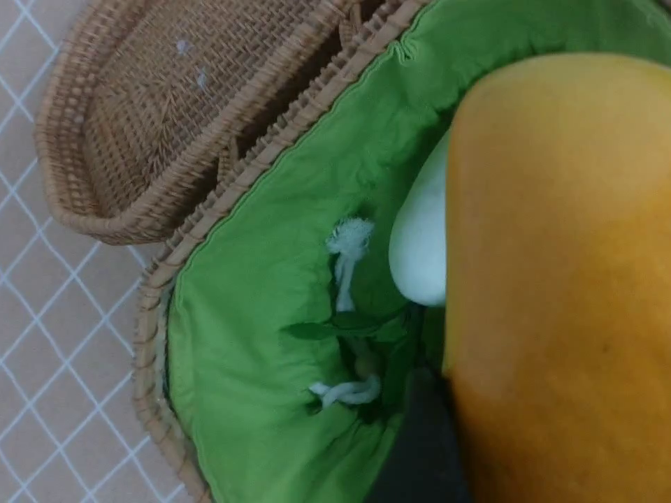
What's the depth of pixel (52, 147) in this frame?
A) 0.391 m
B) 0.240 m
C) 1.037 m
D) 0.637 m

A

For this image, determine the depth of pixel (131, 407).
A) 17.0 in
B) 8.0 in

A

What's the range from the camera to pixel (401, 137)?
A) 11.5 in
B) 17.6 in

A

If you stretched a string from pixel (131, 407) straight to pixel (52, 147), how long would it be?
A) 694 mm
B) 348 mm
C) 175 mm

C

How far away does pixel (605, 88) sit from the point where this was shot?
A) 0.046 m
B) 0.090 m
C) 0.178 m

B

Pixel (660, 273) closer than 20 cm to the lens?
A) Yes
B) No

A

